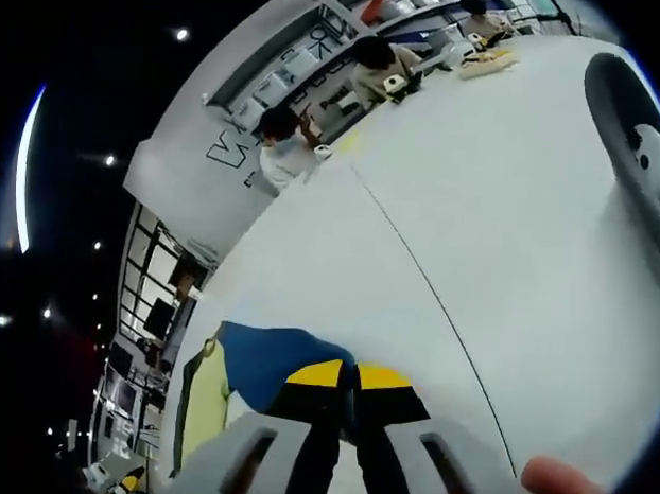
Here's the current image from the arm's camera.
How far from the camera would you say the point at (448, 360) is? No need to be exact.

113 mm

How far from the camera would you say the point at (376, 116) is? No need to be exact.

717 mm

How far from the camera would you say the point at (435, 92) is? No need to be exact.

453 mm

How far from the camera would you say the point at (449, 358) is? No need to be exact.

114 mm

How far from the camera would you say the point at (324, 377) is? No need to be exact.

88 mm

How far from the camera would you say the point at (467, 262) is? No need to be exact.

147 mm

What is the distance between the point at (324, 377) and the point at (448, 360), measured point to point? No need to be exact.

83 mm

